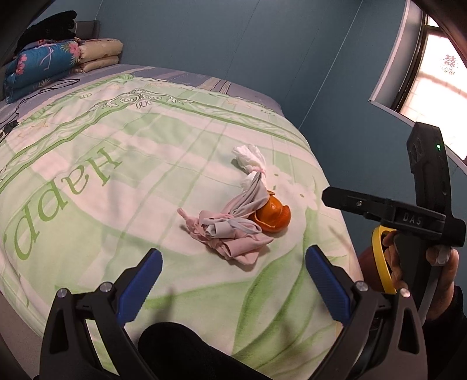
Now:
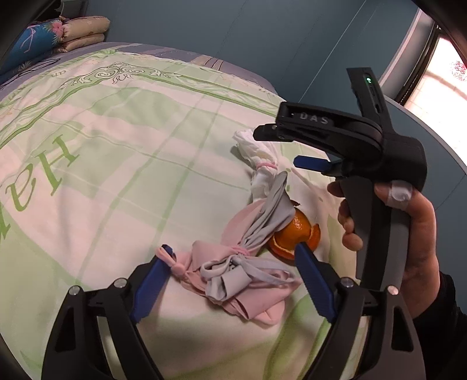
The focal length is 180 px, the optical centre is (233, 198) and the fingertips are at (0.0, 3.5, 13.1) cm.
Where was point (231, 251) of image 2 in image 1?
[223, 216]
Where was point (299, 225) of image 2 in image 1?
[274, 207]
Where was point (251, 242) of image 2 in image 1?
[237, 212]
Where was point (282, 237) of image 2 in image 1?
[262, 214]
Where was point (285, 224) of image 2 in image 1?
[262, 204]
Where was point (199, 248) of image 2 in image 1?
[204, 214]
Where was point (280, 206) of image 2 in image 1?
[259, 193]
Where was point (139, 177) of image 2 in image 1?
[166, 177]
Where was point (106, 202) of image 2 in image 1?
[146, 189]
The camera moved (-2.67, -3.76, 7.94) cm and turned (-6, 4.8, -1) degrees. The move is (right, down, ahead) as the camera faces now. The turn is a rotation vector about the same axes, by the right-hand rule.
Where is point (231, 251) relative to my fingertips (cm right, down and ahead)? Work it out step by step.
Match in image 1: (223, 216)
Lens distortion: small
With the camera's turn undone = (223, 216) rotated by (6, -4.8, 1) degrees = (208, 197)
Parallax in y = 197 - 251 = -54 px
Pixels from centre = 197 - 198 = -1 px
Depth = (focal length * move down - pixels from centre * move ahead) / parallax = (180 * (-3.76) - (-1) * 7.94) / (-54) = (-676.8 - (-7.94)) / (-54) = -668.86 / (-54) = 12.4 cm
Right of the camera = (x - centre x) * depth / focal length = (231 - 233) * 12.4 / 180 = -0.1 cm
Down from the camera = (y - centre y) * depth / focal length = (251 - 198) * 12.4 / 180 = 3.7 cm
Offset = (right, down, depth) - fingertips = (-0.1, 3.7, 12.4) - (0.0, 3.5, 13.1) = (-0.1, 0.2, -0.7) cm
Between the fingers? yes
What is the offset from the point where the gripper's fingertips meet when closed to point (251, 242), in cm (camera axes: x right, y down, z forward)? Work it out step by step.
Match in image 1: (237, 212)
Lens distortion: small
With the camera's turn undone = (237, 212) rotated by (6, -4.8, 1) degrees = (222, 193)
Parallax in y = 193 - 242 = -49 px
Pixels from centre = 193 - 198 = -5 px
Depth = (focal length * move down - pixels from centre * move ahead) / parallax = (180 * (-3.76) - (-5) * 7.94) / (-49) = (-676.8 - (-39.7)) / (-49) = -637.1 / (-49) = 13.0 cm
Right of the camera = (x - centre x) * depth / focal length = (251 - 233) * 13.0 / 180 = 1.3 cm
Down from the camera = (y - centre y) * depth / focal length = (242 - 198) * 13.0 / 180 = 3.2 cm
Offset = (right, down, depth) - fingertips = (1.3, 3.2, 13.0) - (0.0, 3.5, 13.1) = (1.3, -0.3, -0.1) cm
Between the fingers? yes
